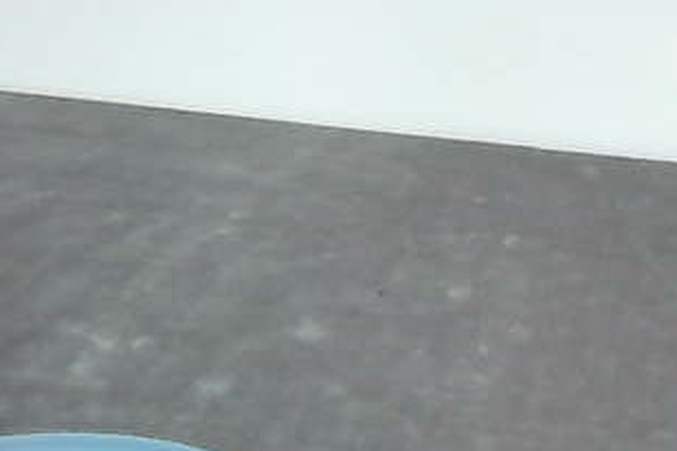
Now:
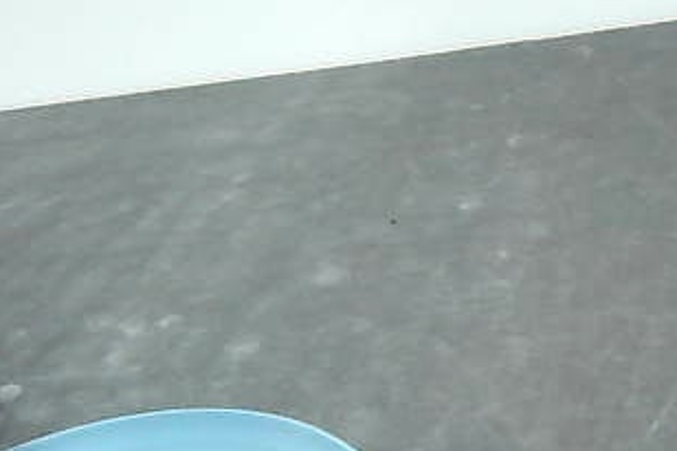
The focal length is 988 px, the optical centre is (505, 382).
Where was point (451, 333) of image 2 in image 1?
[421, 416]
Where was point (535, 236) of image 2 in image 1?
[516, 339]
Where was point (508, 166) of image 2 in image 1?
[501, 264]
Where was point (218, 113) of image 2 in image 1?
[227, 146]
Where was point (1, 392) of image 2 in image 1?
out of view
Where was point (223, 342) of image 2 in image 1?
[193, 375]
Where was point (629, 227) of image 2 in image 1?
[607, 351]
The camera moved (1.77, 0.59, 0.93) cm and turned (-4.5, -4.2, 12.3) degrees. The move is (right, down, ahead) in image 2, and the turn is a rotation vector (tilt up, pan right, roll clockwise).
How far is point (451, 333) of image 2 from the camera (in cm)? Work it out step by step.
Same point in image 1: (421, 416)
Lens distortion: small
Corrected for the turn = (421, 416) rotated by (4.5, 4.2, -12.3) degrees = (494, 348)
Shift in x = 494 - 451 = 43 px
Pixels from centre = 494 - 505 = -11 px
Depth = (focal length * move right - pixels from centre * move ahead) / shift = (988 * 1.77 - (-11) * 0.93) / 43 = (1748.76 - (-10.23)) / 43 = 1758.99 / 43 = 40.9 cm
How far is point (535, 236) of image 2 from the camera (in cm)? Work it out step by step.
Same point in image 1: (516, 339)
Lens distortion: small
Corrected for the turn = (516, 339) rotated by (4.5, 4.2, -12.3) degrees = (571, 252)
Shift in x = 571 - 535 = 36 px
Pixels from centre = 571 - 505 = 66 px
Depth = (focal length * move right - pixels from centre * move ahead) / shift = (988 * 1.77 - 66 * 0.93) / 36 = (1748.76 - 61.38) / 36 = 1687.38 / 36 = 46.9 cm
